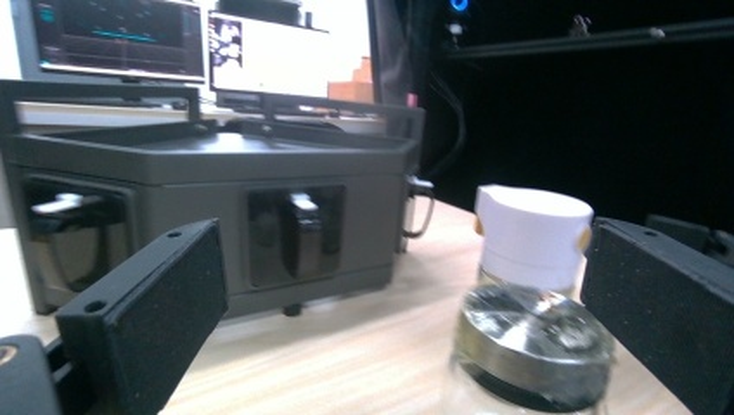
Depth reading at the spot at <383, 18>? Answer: 1.58 m
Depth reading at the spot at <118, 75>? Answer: 1.59 m
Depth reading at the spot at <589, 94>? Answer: 1.22 m
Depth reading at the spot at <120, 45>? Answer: 1.56 m
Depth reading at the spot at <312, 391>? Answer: 0.20 m
